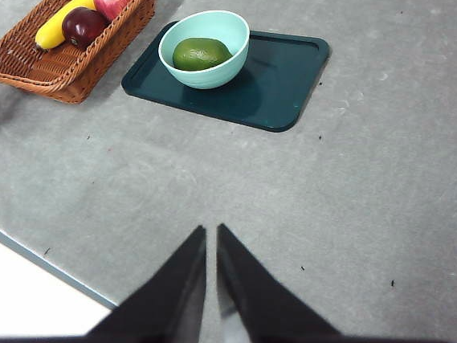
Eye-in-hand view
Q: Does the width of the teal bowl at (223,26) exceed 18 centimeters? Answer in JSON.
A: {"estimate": false}
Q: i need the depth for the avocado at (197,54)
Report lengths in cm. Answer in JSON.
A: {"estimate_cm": 46.3}
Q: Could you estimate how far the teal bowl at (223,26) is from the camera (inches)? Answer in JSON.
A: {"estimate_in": 19.7}
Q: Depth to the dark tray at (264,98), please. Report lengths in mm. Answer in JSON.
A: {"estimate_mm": 459}
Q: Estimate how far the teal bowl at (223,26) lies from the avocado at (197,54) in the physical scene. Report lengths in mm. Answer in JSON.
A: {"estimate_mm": 70}
